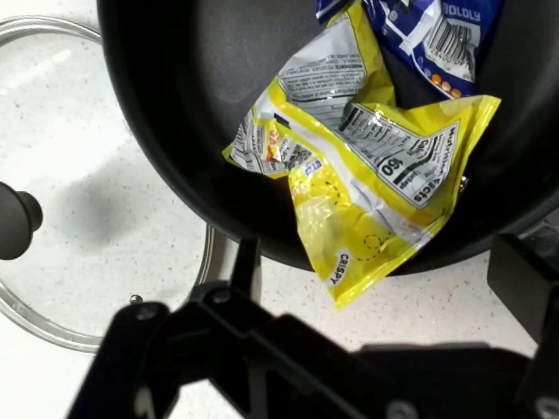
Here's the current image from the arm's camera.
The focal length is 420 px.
**Question:** which is deeper the spot at pixel (388, 61) or the yellow snack bag near (352, 160)
**Answer:** the spot at pixel (388, 61)

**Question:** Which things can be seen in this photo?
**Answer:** A yellow snack bag, a blue package, a dark pan, a glass lid with a black knob, and parts of a black gripper.

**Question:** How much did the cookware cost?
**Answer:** The photo doesn't show a price, so I can't tell.

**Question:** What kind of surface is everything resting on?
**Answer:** A white speckled countertop.

**Question:** So how far away from us is the spot at pixel (325, 184) in this picture?
**Answer:** about 21.4 cm

